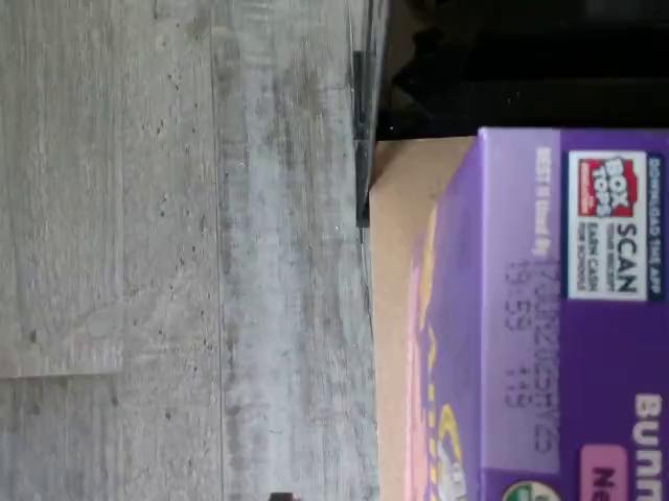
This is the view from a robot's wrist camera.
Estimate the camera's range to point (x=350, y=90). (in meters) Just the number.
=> 0.392
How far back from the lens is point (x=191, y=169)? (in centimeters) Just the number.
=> 38.6
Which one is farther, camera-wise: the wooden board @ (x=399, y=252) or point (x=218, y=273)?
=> point (x=218, y=273)
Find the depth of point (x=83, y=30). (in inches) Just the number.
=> 15.5
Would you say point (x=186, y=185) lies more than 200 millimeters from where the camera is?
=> Yes.
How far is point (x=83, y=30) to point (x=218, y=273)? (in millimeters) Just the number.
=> 175
